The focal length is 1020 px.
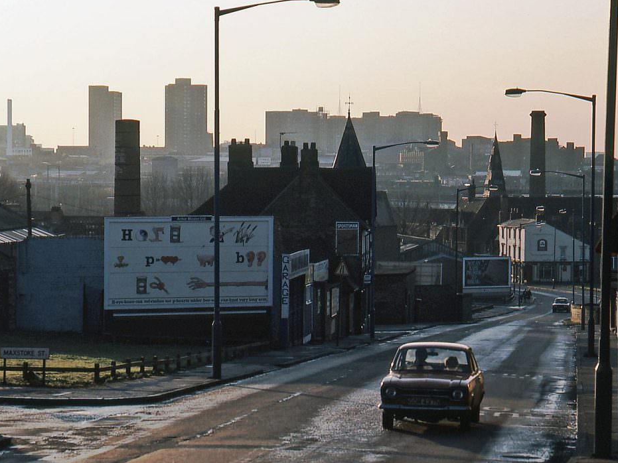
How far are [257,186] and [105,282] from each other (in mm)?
26853

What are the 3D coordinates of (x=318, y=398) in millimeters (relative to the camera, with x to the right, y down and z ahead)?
(239, 4001, 24537)

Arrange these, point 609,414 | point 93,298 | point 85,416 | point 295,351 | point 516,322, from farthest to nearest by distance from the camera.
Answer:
point 516,322 → point 93,298 → point 295,351 → point 85,416 → point 609,414

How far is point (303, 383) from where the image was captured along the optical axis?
93.2 feet

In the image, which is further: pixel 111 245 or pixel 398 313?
pixel 398 313

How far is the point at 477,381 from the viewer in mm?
19894

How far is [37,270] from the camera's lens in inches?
2004

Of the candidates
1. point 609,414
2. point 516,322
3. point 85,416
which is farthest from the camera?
point 516,322

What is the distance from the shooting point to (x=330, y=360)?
38.6 metres

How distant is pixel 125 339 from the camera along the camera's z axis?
45323mm

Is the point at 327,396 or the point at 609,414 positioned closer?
the point at 609,414

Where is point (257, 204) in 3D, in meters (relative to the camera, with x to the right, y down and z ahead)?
(-3.42, -1.80, 68.56)

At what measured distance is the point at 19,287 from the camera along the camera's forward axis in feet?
167

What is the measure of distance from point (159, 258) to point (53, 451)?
91.4ft

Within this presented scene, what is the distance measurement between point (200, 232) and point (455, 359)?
84.5 ft

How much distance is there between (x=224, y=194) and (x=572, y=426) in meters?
52.5

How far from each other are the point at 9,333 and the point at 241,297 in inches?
507

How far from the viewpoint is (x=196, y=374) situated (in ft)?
101

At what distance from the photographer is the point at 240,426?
1969cm

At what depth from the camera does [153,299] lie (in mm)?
45033

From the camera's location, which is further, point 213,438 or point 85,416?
point 85,416

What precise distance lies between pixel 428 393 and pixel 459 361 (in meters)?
1.49

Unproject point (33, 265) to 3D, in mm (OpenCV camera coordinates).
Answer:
(-13614, 1688, 50800)
